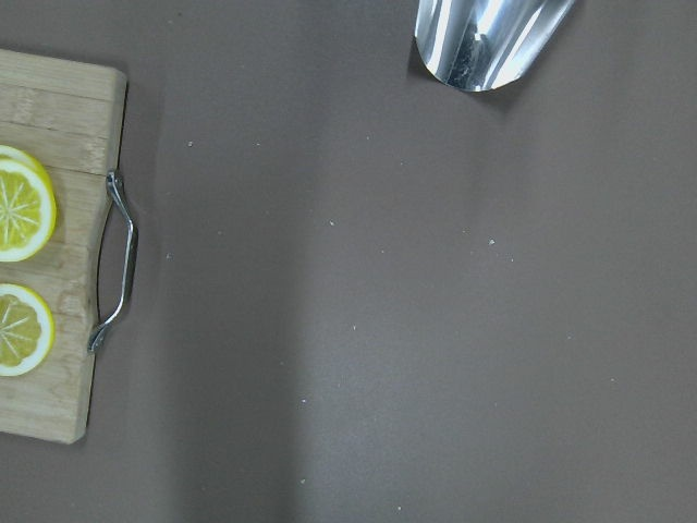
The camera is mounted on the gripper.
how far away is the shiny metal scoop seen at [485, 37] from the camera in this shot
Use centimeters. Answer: 29.2
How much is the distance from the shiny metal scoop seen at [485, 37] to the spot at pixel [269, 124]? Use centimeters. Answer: 13.9
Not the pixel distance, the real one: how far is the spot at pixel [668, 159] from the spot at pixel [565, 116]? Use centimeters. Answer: 7.0
